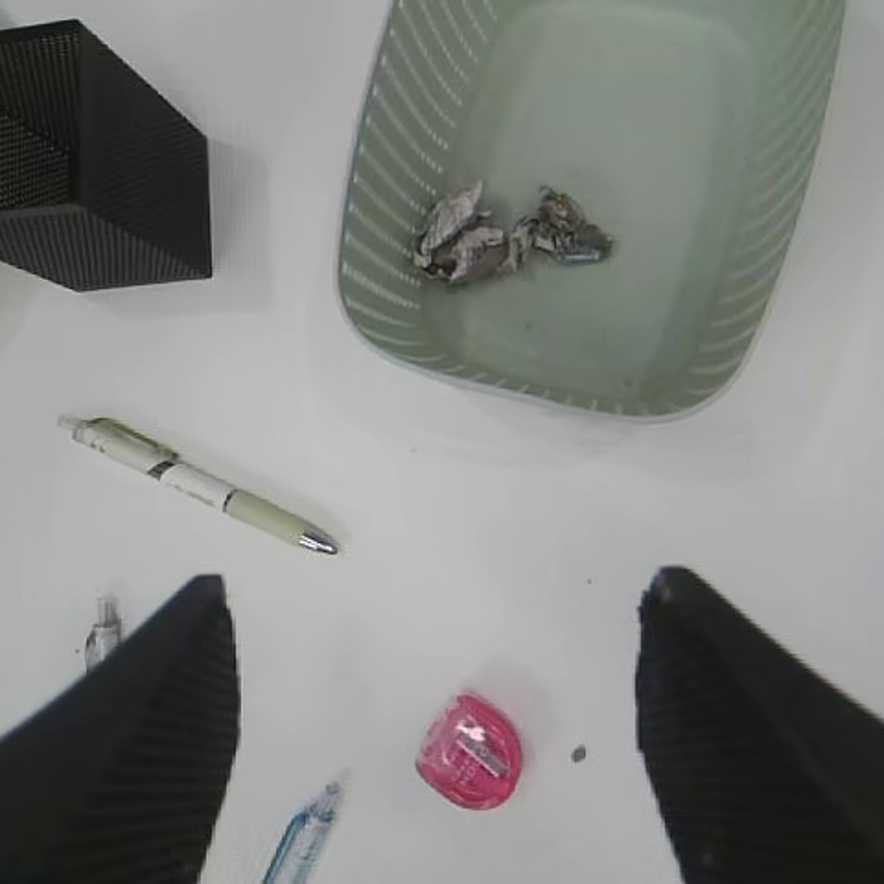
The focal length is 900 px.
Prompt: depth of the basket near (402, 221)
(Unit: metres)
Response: 0.384

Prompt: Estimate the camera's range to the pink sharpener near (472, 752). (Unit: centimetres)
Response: 36.9

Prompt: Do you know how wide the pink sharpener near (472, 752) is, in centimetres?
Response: 4.2

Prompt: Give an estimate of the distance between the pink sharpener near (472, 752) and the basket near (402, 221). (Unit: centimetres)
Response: 22.2

